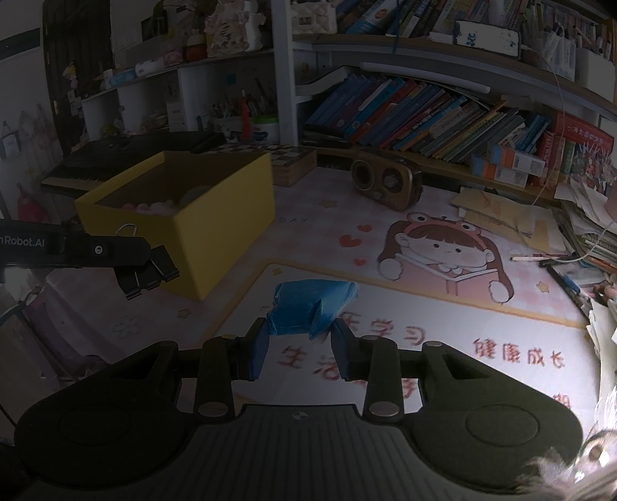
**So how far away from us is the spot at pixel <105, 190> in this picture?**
approx. 38.2 cm

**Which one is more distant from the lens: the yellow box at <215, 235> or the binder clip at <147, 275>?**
the yellow box

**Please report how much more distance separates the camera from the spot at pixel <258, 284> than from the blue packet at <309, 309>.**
approx. 23.1 cm

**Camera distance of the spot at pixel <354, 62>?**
approx. 74.5 cm

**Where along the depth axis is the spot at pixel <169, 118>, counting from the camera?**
approx. 92.7 cm

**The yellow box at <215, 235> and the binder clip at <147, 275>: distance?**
approx. 16.3 cm

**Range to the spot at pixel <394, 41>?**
approx. 47.3 cm

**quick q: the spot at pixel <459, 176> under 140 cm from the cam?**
yep

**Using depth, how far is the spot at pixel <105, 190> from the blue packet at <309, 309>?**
approx. 43.4 cm

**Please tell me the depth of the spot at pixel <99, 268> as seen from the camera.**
approx. 38.7 cm

